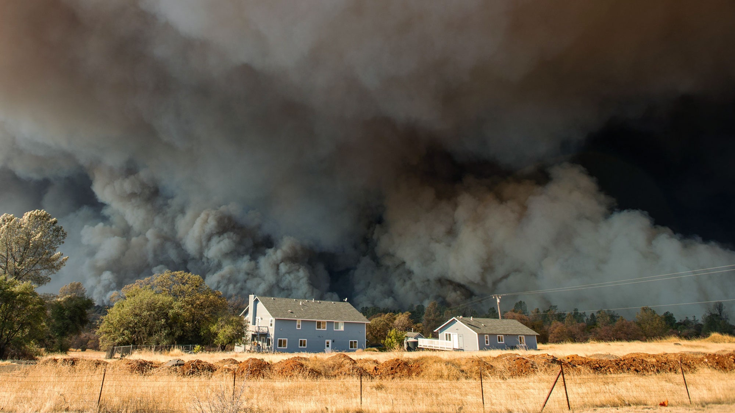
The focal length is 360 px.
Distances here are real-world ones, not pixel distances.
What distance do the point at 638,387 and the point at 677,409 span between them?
3813 millimetres

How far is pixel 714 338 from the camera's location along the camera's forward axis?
35.0 m

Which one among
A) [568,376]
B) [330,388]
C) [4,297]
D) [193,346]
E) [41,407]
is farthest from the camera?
[193,346]

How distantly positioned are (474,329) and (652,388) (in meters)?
36.8

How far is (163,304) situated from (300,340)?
17125 millimetres

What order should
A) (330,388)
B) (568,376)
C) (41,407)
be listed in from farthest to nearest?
(568,376), (330,388), (41,407)

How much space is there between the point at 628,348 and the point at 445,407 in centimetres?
3088

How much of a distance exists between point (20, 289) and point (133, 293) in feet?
38.7

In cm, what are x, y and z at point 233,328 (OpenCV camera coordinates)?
(-1460, 1322, 3944)

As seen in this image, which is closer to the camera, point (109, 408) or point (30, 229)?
point (109, 408)

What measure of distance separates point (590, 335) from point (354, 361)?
68442mm

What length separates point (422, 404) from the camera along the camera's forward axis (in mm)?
11492

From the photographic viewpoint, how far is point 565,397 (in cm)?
1228

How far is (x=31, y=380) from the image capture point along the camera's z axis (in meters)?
14.2

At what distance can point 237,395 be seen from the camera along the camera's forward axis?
38.3 feet

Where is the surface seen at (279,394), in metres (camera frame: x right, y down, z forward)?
(-3.14, 6.74, 13.01)

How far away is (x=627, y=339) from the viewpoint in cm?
6544

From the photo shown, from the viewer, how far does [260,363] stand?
1945cm

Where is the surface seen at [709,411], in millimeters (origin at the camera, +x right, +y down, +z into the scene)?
(9305, 5580, 9875)

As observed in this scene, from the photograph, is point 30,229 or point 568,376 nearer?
point 568,376

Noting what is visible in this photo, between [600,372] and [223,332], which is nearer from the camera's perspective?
[600,372]

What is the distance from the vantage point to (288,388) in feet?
47.1

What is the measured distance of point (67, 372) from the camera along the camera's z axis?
55.3ft
